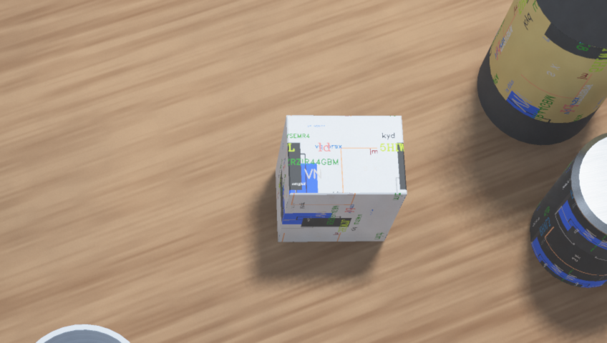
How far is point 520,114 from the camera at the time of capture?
901 mm

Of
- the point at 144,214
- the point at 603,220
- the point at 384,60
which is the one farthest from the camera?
the point at 384,60

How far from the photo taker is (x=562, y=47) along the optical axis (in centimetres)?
80.4

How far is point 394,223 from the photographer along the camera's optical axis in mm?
902

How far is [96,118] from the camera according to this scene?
91.0cm

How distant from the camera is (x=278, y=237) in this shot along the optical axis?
881 millimetres

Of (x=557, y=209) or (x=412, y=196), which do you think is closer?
(x=557, y=209)

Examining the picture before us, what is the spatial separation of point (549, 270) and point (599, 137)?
115 mm

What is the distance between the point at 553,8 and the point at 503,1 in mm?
195

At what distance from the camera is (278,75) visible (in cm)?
93.5

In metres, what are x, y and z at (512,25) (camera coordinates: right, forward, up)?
(0.136, 0.849, 0.095)

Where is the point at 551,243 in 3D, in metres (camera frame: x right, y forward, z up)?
(0.164, 0.865, -0.048)

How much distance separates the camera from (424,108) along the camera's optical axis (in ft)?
3.07

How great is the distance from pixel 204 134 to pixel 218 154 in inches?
0.71

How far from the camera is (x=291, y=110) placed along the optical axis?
92.6cm

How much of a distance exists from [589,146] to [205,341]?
0.913 feet

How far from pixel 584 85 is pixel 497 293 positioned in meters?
0.16

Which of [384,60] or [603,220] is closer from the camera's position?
[603,220]

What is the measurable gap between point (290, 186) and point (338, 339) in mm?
126

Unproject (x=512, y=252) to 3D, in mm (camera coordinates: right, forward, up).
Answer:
(145, 903, -56)

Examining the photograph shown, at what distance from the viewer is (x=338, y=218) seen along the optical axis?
84.7 centimetres

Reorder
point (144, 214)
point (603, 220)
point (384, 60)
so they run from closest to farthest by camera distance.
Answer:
point (603, 220) → point (144, 214) → point (384, 60)
